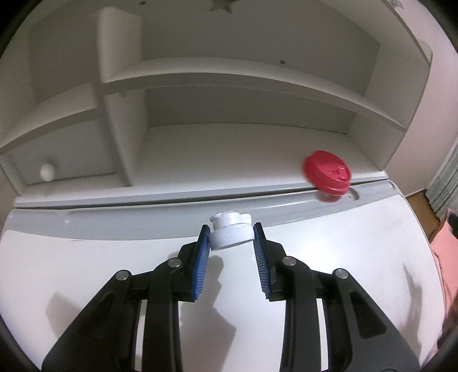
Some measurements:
A horizontal line sweeps up the photo from the bottom edge. Which of the white ribbed bottle cap near x=230, y=235 or the red cup lid does it touch first?
Answer: the white ribbed bottle cap
Passing an item from the spot of the red cup lid to the spot of the white ribbed bottle cap near x=230, y=235, which image direction does it move: right or left?
Answer: left
Passing an item from the spot of the grey groove to the spot of the white ribbed bottle cap near x=230, y=235, which image direction does it move: right or left?
Answer: right
If the centre marker had to be moved to sit on the red cup lid, should the marker go right or left?
Answer: right
If an ultrasonic sensor beside the lens pinged both, which echo would return last: the white ribbed bottle cap near x=230, y=235 or the red cup lid?
Answer: the red cup lid
Would the red cup lid take up less room on the table than the white ribbed bottle cap near x=230, y=235?
Answer: no
